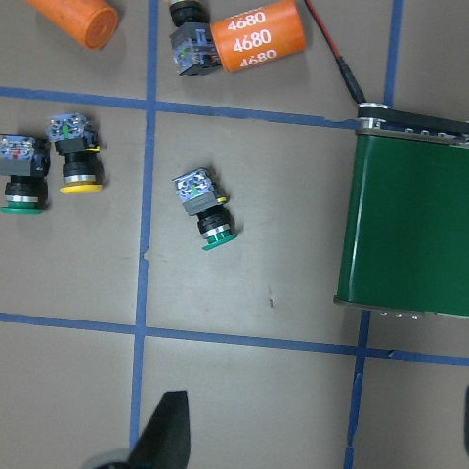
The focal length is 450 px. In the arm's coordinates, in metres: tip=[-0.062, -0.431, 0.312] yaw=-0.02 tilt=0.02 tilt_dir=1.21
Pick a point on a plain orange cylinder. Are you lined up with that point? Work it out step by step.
Plain orange cylinder: pixel (88, 20)
Where the gripper would land: (300, 261)
Error right in the picture ≈ -0.188 m
Error up in the picture ≈ 0.232 m
Picture right, in the arm's axes = (cos(yaw), sin(yaw)) = (cos(-0.02), sin(-0.02)) = (1.000, -0.020)
Picture up, in the arm's axes = (-sin(yaw), cos(yaw)) = (0.020, 1.000)
Move = error right · picture right + error up · picture up = -0.188 · (1.000, -0.020) + 0.232 · (0.020, 1.000) = (-0.183, 0.236) m
New position = tip + move = (-0.062, -0.431) + (-0.183, 0.236) = (-0.245, -0.195) m
Distance to move = √((-0.183)² + 0.236²) = 0.299 m
Lined up (within 0.02 m)? 0.299 ≥ 0.02, so no
